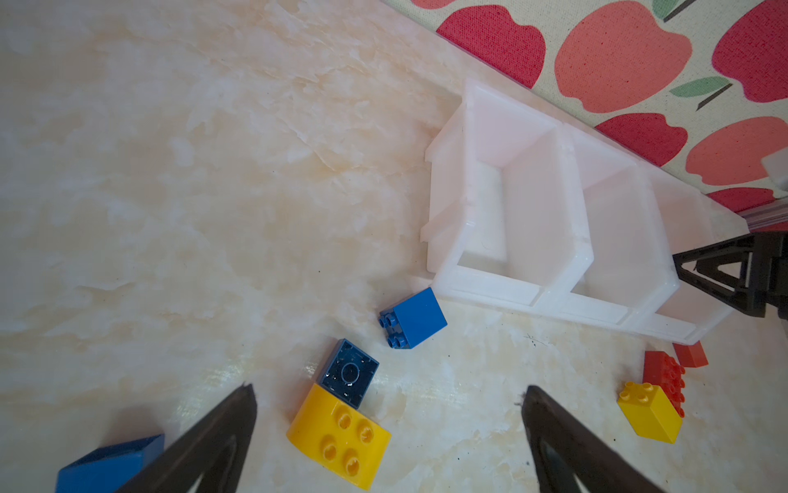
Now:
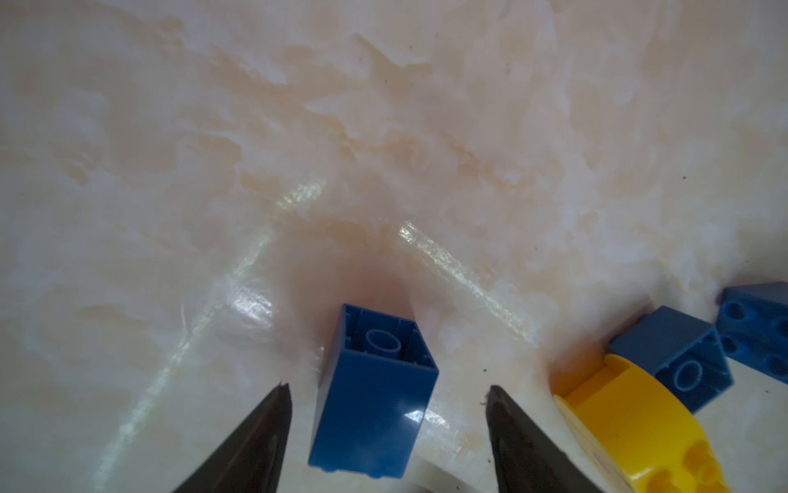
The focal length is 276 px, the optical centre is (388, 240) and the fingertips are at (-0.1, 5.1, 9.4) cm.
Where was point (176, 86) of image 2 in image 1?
out of view
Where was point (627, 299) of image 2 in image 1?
[322, 345]
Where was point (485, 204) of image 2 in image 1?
[195, 335]
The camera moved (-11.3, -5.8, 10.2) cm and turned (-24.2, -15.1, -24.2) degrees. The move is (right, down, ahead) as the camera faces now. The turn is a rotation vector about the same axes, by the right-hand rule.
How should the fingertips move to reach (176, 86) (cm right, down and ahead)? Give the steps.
Same point in image 1: out of view, so can't triangulate
Depth: about 8.8 cm
Right of the camera: about -6.8 cm
Down from the camera: about -4.6 cm
From the fingertips = (right, down, depth) - fingertips = (-6.8, -4.6, 8.8) - (-0.1, 5.1, 9.4) = (-6.7, -9.7, -0.6) cm
Would closing now pinch that exact spot? no
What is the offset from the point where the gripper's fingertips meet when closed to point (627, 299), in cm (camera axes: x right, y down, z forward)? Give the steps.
Same point in image 1: (322, 345)
Lens distortion: small
With the camera's turn undone = (322, 345) rotated by (24.2, 15.1, 24.2) degrees = (386, 207)
Shift in x = 386 - 627 = -241 px
Pixels from centre = 386 - 388 = -2 px
Depth = (focal length * move right - pixels from centre * move ahead) / shift = (276 * (-11.3) - (-2) * 10.2) / (-241) = (-3118.8 - (-20.4)) / (-241) = -3098.4 / (-241) = 12.9 cm
Right of the camera: about 11.2 cm
Down from the camera: about 2.6 cm
From the fingertips = (right, down, depth) - fingertips = (11.2, 2.6, 12.9) - (-0.1, 5.1, 9.4) = (11.3, -2.5, 3.5) cm
Would closing now pinch that exact spot? no
